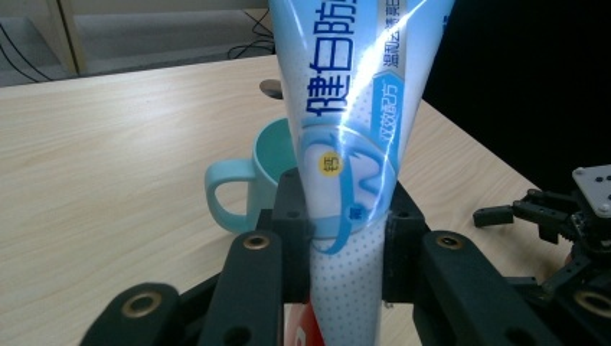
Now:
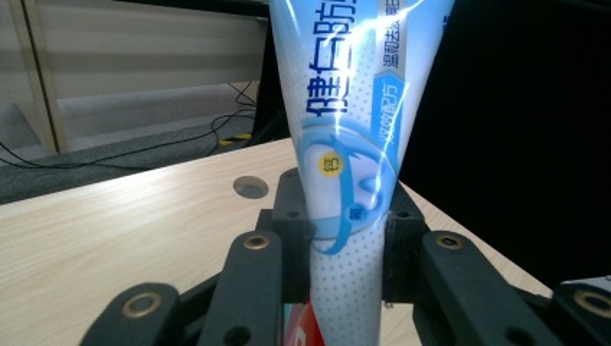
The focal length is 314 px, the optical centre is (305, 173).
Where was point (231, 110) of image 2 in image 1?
[247, 40]
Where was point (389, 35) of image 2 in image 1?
moved
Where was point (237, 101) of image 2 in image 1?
[253, 31]
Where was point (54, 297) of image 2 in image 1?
[107, 157]
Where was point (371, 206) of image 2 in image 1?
moved
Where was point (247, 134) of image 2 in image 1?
hidden
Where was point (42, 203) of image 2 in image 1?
[85, 84]
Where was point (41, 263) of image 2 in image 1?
[91, 130]
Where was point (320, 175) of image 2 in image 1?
moved
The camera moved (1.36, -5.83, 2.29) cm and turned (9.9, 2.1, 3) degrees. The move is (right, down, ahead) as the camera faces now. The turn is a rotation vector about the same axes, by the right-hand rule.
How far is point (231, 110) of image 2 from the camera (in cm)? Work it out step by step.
Same point in image 1: (247, 40)
Lens distortion: small
With the camera's turn undone = (247, 40) rotated by (-9.9, -2.1, -3) degrees = (233, 103)
Disparity in y = 103 - 110 = -7 px, too small to triangulate
Estimated depth ≈ 211.4 cm
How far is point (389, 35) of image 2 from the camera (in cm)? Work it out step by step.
Same point in image 1: it moved, so can't triangulate
Estimated depth ≈ 7.6 cm
